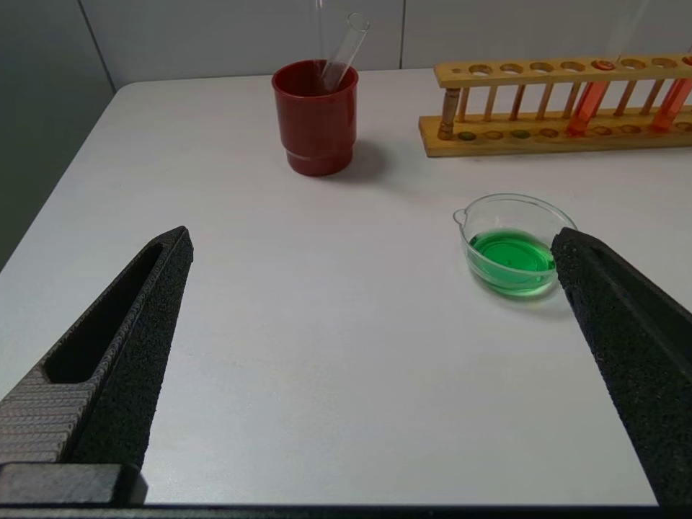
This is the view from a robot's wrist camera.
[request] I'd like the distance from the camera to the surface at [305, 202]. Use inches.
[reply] 17.5 in
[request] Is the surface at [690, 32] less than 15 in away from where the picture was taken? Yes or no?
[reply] No
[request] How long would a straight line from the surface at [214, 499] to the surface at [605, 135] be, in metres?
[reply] 0.499 m
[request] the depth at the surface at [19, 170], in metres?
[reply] 0.762 m
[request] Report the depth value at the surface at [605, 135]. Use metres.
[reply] 0.495 m
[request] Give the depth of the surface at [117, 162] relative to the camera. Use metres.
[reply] 0.497 m
